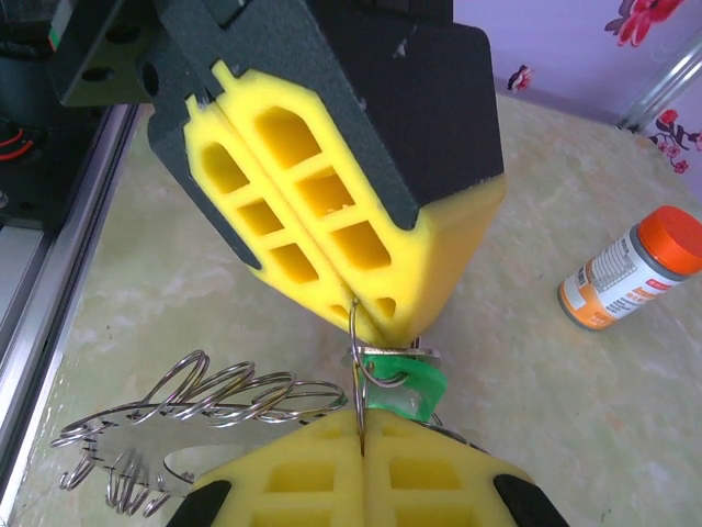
camera to the point at (414, 35) distance pls
(in centimeters) No need to be exact.
Roughly 7 cm.
From where this photo was taken, how far away is the point at (601, 472) in centimeters? No need to be exact.
The depth is 29 cm.
Does the green key @ (417, 384) fall at a range of less than 20 cm from the camera? (yes/no)
Yes
Straight-line distance, the green key @ (417, 384) to the point at (414, 35) in centimeters? No need to be exact.
Approximately 7 cm.
In the actual world, the point at (30, 383) is how far from the point at (465, 64) in centimeters? No need to be exact.
25 cm or so.
The point at (185, 202) vs the point at (30, 383): is the first one nearer the camera? (yes/no)
No
Tell me which of the point at (89, 179) and the point at (465, 64) sits nearer to the lens.
The point at (465, 64) is in front.
